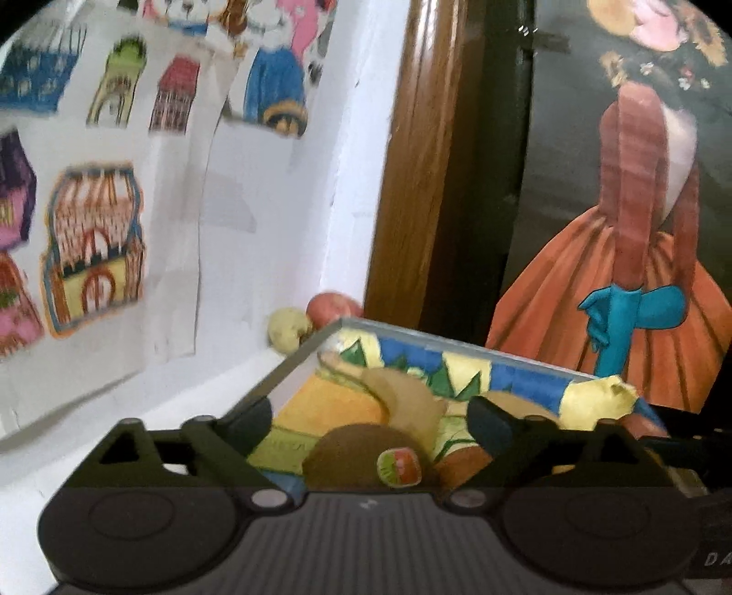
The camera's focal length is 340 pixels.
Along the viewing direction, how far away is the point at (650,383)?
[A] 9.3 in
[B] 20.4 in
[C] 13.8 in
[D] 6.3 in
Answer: [B]
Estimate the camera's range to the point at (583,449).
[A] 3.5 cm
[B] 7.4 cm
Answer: [B]
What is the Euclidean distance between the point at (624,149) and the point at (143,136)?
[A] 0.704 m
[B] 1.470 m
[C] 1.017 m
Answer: [A]
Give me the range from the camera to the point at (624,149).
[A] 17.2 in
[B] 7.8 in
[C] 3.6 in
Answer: [A]
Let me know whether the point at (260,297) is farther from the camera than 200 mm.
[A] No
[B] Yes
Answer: [B]
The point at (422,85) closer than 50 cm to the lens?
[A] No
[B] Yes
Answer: [B]
